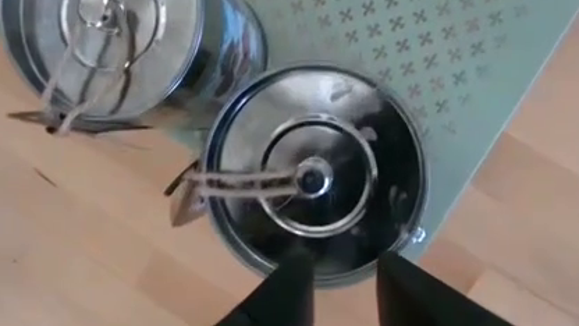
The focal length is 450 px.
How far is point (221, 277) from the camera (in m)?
0.40
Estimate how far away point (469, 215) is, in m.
0.36
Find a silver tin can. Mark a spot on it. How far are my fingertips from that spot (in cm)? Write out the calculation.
Where the fingertips would meet: at (350, 269), depth ≈ 10.9 cm
Silver tin can: at (192, 50), depth ≈ 15.7 cm
Ahead = object depth − fingertip depth = 15.7 − 10.9 = 4.8 cm
Right of the fingertips ≈ -5.0 cm
Down from the fingertips ≈ -6.8 cm
Distance = √(ahead² + right² + down²) = √(4.8² + (-5.0)² + (-6.8)²) = 9.7 cm
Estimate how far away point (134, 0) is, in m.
0.16
